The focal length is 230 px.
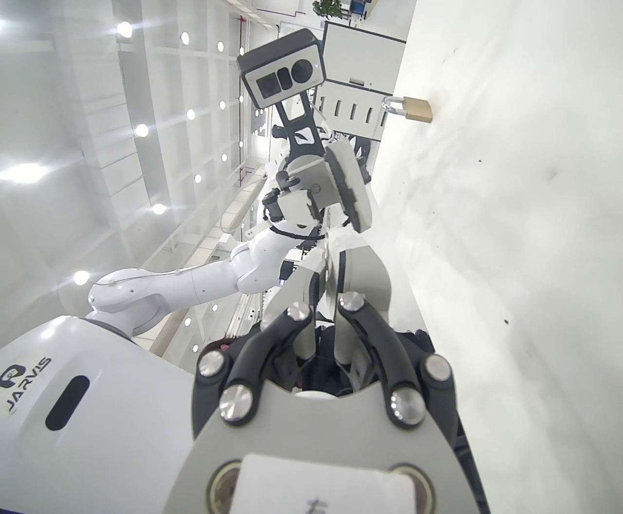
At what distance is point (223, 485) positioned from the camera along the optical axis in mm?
49

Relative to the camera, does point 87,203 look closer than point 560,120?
No

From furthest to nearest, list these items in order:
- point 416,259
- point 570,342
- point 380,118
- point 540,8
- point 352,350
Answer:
1. point 380,118
2. point 416,259
3. point 540,8
4. point 570,342
5. point 352,350

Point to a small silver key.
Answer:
(331, 261)

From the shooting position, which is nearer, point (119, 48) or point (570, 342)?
point (570, 342)

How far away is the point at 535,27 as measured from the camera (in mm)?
152

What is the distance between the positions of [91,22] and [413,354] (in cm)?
450.7

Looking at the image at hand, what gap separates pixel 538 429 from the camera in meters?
0.123

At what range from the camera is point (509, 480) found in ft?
0.432

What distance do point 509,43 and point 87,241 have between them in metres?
4.473

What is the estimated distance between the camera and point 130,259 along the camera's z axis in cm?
383.6

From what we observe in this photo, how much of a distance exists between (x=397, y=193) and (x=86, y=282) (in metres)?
4.514

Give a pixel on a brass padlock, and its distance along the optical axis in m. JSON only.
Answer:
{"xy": [414, 110], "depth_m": 0.306}

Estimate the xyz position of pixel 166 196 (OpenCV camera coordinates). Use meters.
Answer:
(-2.933, -0.963, 4.378)

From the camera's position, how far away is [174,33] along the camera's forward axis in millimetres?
3647

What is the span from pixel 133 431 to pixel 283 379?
36.7 centimetres

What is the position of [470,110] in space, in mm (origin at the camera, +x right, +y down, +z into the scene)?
(151, -135, 225)

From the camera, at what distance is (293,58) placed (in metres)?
0.184

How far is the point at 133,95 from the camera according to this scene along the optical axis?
3.252 metres
